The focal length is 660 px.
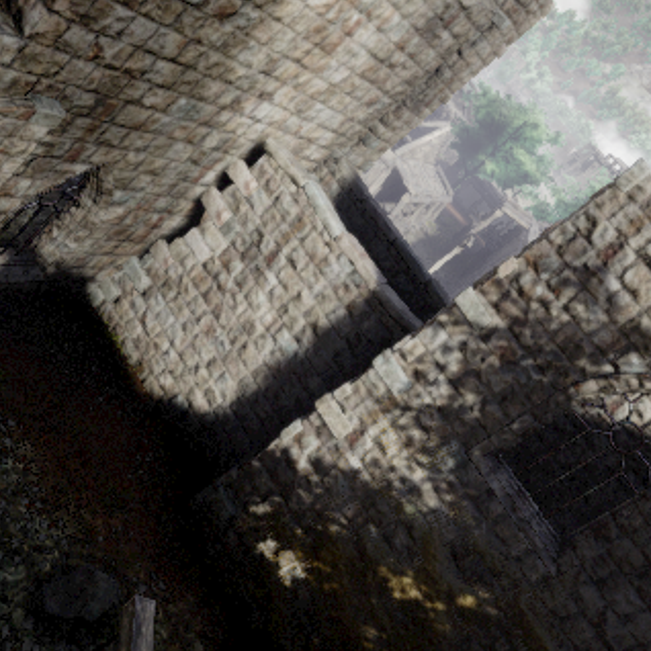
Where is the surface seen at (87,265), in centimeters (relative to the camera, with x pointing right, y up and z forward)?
(-498, 133, 1376)

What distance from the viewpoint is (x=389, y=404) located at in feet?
35.5

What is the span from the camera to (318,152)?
50.1ft

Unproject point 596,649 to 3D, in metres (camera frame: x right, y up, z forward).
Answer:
(3.90, -4.59, 9.82)

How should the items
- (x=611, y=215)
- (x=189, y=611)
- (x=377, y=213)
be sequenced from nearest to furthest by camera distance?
(x=611, y=215)
(x=189, y=611)
(x=377, y=213)

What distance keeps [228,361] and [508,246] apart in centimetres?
3366

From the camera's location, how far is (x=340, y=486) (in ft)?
37.2

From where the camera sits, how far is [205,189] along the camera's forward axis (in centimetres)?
1379

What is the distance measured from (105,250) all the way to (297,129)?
4.79 meters

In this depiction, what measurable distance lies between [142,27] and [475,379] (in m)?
7.06

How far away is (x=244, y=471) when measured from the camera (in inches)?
478

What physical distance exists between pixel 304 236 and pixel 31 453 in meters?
6.09

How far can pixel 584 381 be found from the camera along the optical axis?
9419mm

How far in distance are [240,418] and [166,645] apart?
4.17 meters

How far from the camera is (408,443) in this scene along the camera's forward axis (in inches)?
422

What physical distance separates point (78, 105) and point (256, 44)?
9.95 ft

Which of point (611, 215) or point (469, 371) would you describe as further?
point (469, 371)

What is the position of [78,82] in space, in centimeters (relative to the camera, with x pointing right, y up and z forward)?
(-347, 345, 901)

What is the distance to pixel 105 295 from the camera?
14.8 metres

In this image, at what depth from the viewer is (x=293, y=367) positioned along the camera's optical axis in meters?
13.0

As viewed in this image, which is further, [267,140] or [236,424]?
[236,424]

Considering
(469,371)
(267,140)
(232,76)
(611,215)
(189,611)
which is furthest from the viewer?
(267,140)

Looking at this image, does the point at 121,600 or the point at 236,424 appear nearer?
the point at 121,600
